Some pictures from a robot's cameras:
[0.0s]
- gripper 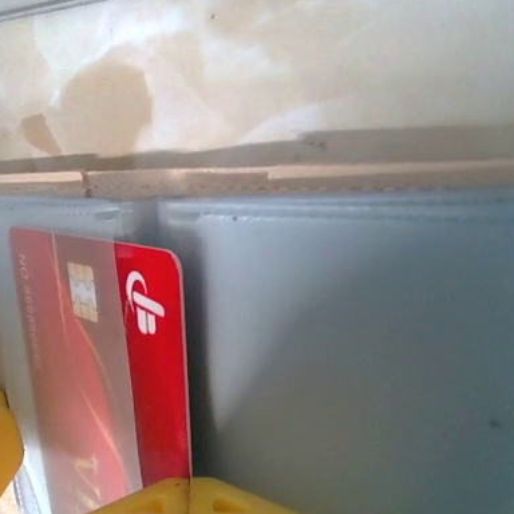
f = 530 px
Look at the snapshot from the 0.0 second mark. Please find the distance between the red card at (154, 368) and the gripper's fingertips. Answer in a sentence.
The fingertips are 25 mm from the red card at (154, 368).
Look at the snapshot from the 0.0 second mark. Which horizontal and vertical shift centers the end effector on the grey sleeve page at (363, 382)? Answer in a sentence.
Move the gripper 25 mm to the right and 28 mm up.
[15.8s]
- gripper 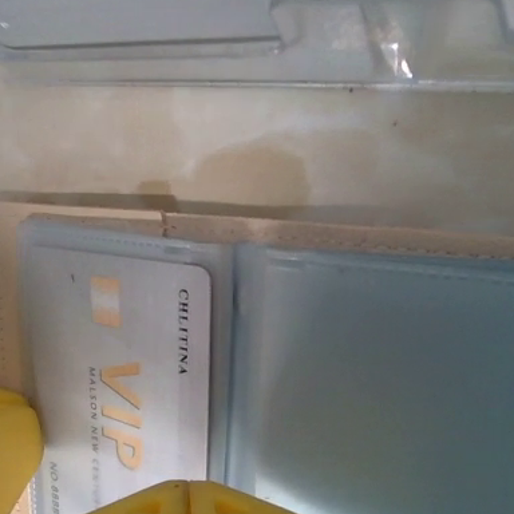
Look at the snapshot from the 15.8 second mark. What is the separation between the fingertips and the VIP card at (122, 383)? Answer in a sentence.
It measures 39 mm.
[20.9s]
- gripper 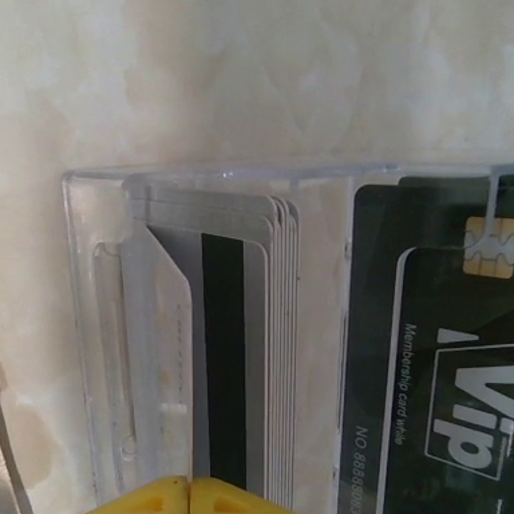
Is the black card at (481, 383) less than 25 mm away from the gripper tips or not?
no
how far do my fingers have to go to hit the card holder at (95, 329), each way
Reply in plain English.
About 25 mm to the left, 5 mm up and 57 mm forward.
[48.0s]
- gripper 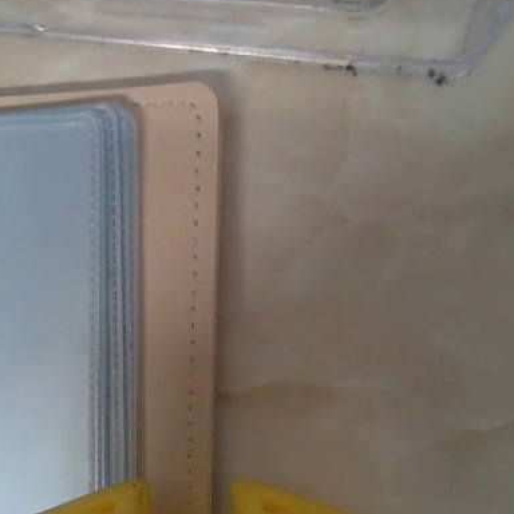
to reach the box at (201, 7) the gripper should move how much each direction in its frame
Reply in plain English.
About 2 mm to the right, 80 mm up and 37 mm forward.
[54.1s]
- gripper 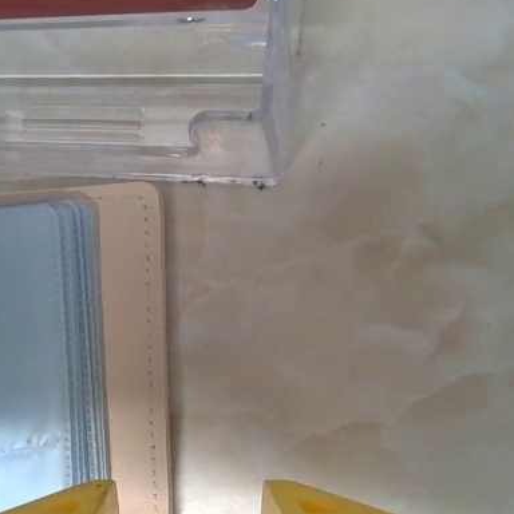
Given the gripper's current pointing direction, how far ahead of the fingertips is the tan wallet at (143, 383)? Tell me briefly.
The tan wallet at (143, 383): 39 mm.
